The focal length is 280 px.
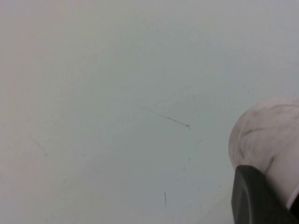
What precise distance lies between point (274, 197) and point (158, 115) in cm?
36.6

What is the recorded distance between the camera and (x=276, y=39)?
0.473m

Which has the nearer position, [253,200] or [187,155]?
[253,200]

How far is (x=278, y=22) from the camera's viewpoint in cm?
46.8

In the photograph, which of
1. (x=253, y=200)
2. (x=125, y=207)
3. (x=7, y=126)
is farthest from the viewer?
(x=125, y=207)

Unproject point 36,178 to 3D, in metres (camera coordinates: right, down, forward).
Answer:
(-0.160, 0.090, 0.403)

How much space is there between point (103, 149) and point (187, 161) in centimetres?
14.2

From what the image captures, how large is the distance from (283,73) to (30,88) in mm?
402

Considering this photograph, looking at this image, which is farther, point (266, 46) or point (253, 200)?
point (266, 46)

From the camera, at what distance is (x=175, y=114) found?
0.461m

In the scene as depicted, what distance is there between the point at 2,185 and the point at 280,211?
390 mm

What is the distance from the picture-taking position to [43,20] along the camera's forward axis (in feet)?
1.342

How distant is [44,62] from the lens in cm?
39.9

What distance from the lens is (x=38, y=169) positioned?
405mm

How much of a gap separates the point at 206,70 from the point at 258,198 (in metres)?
0.395

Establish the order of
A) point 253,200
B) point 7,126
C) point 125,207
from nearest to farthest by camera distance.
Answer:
1. point 253,200
2. point 7,126
3. point 125,207

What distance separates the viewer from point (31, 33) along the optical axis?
0.401m

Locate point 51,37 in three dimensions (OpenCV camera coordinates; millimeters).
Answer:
(-139, -109, 402)

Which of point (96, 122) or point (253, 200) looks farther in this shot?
point (96, 122)

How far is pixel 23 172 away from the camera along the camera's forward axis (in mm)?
395

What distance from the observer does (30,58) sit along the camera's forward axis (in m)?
0.395

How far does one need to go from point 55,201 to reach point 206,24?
357 mm

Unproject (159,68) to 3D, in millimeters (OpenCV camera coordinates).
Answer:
(14, -73, 448)
